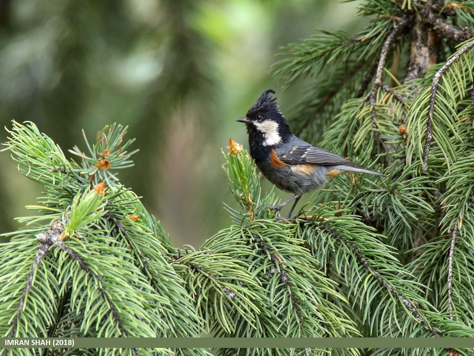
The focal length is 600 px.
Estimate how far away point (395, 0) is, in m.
0.386
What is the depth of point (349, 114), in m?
0.380
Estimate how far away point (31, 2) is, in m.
0.494
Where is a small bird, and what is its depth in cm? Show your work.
Position in the image: (289, 154)
Endpoints: (246, 114), (323, 184)
Span in the image = sqrt((323 - 246)**2 + (184 - 114)**2) = 104 px
Physical span ~ 7.7 cm
Depth = focal length * physical span / span in the image = 600 * 7.7 / 104 = 44.4 cm
